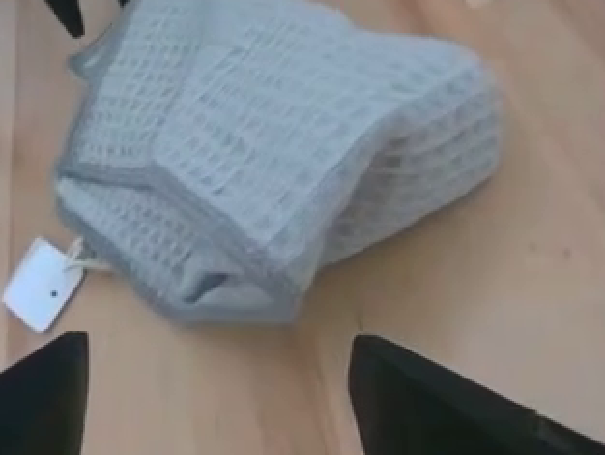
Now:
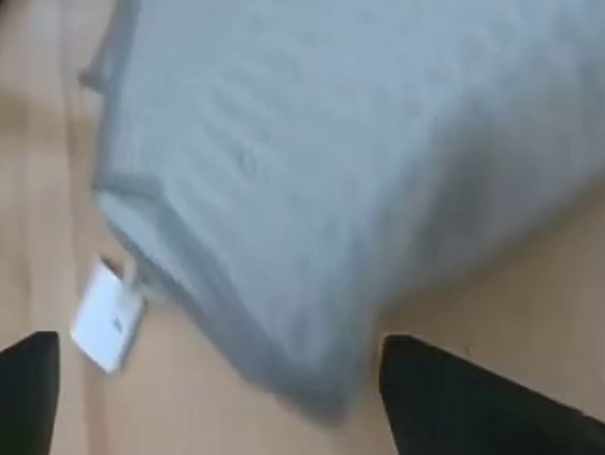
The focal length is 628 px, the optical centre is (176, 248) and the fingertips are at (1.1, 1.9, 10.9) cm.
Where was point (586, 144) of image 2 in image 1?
[452, 176]
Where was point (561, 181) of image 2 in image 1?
[438, 201]
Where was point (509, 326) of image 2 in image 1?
[384, 298]
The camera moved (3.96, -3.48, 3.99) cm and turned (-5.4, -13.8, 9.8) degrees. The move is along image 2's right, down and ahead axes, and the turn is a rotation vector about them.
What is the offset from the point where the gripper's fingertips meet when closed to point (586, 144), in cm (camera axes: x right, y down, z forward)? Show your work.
Same point in image 1: (452, 176)
Lens distortion: small
With the camera's turn undone = (452, 176) rotated by (5.4, 13.8, -9.8) degrees = (640, 30)
Shift in y = 30 - 144 = -114 px
Pixels from centre = 30 - 248 = -218 px
Depth = (focal length * move down - pixels from centre * move ahead) / shift = (628 * (-3.48) - (-218) * 3.99) / (-114) = (-2185.44 - (-869.82)) / (-114) = -1315.62 / (-114) = 11.5 cm
Right of the camera = (x - centre x) * depth / focal length = (586 - 176) * 11.5 / 628 = 7.5 cm
Down from the camera = (y - centre y) * depth / focal length = (144 - 248) * 11.5 / 628 = -1.9 cm
Offset = (right, down, depth) - fingertips = (7.5, -1.9, 11.5) - (1.1, 1.9, 10.9) = (6.4, -3.8, 0.6) cm
Would closing now pinch that exact spot? no
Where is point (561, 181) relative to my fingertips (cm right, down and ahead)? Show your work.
Same point in image 1: (438, 201)
Lens distortion: small
With the camera's turn undone = (438, 201) rotated by (5.4, 13.8, -9.8) degrees = (625, 64)
Shift in y = 64 - 181 = -117 px
Pixels from centre = 64 - 248 = -184 px
Depth = (focal length * move down - pixels from centre * move ahead) / shift = (628 * (-3.48) - (-184) * 3.99) / (-117) = (-2185.44 - (-734.16)) / (-117) = -1451.28 / (-117) = 12.4 cm
Right of the camera: about 7.7 cm
Down from the camera: about -1.4 cm
Offset = (right, down, depth) - fingertips = (7.7, -1.4, 12.4) - (1.1, 1.9, 10.9) = (6.6, -3.3, 1.5) cm
Would closing now pinch that exact spot? no
